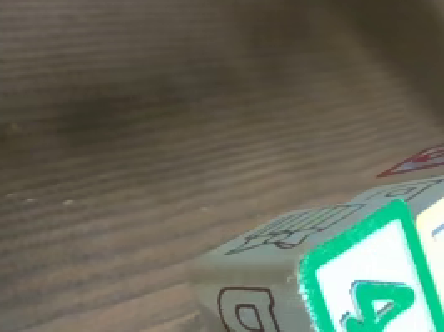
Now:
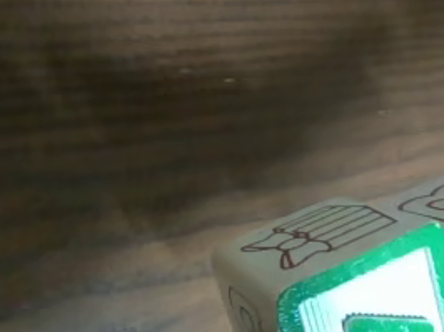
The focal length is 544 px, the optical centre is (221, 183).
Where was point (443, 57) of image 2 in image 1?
[253, 159]
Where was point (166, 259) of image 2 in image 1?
out of view
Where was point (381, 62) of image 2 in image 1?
[198, 170]
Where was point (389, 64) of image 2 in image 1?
[206, 170]
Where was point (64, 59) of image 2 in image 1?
out of view
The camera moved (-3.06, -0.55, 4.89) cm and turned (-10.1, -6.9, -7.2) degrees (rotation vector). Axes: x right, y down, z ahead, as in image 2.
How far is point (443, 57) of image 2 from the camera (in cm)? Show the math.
Same point in image 1: (253, 159)
Lens distortion: small
Corrected for the turn = (253, 159) rotated by (10.1, 6.9, 7.2) degrees = (330, 69)
Parallax in x = 330 - 443 = -113 px
Pixels from centre = 330 - 221 = 109 px
Depth = (focal length * move right - pixels from centre * move ahead) / parallax = (544 * (-3.06) - 109 * 4.89) / (-113) = (-1664.64 - 533.01) / (-113) = -2197.65 / (-113) = 19.4 cm
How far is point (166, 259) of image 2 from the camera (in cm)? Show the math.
Same point in image 1: out of view, so can't triangulate
Estimated depth ≈ 13.4 cm
